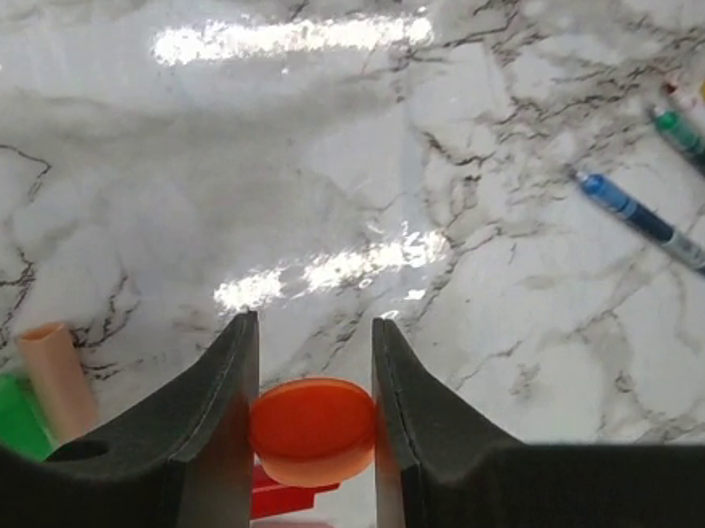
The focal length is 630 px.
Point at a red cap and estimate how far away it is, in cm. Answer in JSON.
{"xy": [287, 501], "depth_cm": 19.9}
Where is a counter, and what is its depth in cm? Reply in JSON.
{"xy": [359, 148], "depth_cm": 20.3}
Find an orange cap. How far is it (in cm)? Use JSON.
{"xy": [313, 429], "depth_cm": 12.0}
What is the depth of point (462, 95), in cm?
21.8
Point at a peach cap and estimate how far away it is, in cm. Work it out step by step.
Location: (55, 377)
Endpoints: (35, 390), (84, 372)
Span in pixels = sqrt((84 - 35)**2 + (390 - 372)**2) = 52 px
True span ~ 1.3 cm
Distance from the camera = focal length * true span / span in pixels = 630 * 1.3 / 52 = 15.8 cm
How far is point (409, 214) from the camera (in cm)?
21.7
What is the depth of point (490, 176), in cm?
23.0
